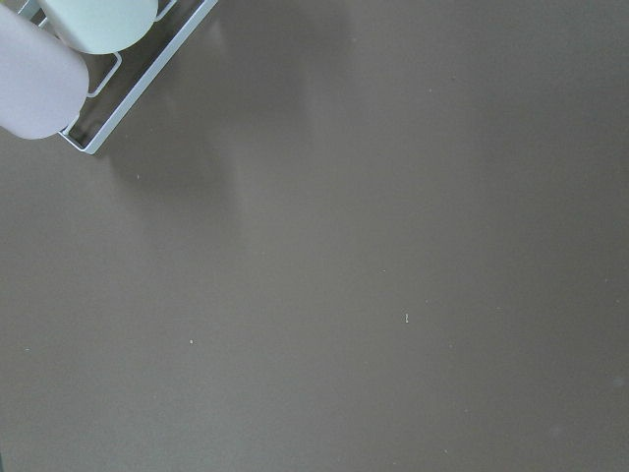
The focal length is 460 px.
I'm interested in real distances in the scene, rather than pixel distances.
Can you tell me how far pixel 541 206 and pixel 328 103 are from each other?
0.198m

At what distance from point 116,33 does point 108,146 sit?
124 millimetres

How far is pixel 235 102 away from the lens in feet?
1.310

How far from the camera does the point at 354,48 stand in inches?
15.47

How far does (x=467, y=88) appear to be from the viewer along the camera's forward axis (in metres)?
0.385

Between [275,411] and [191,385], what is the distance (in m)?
0.077

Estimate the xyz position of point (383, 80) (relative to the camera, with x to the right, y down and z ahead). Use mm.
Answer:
(59, -135, 390)

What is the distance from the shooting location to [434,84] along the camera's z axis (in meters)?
0.387

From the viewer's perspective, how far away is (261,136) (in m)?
0.397

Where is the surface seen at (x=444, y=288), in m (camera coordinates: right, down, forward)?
(0.109, 0.042, 0.383)

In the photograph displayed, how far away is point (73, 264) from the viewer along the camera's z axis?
40.6 cm

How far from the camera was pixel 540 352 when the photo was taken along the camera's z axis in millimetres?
376

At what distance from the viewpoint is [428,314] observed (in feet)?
1.258

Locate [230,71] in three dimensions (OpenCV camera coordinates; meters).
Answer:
(-0.074, -0.147, 0.400)

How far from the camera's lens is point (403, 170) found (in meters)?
0.387

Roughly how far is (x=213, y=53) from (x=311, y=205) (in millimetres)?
159

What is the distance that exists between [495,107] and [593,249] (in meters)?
0.142

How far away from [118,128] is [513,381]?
1.321 feet
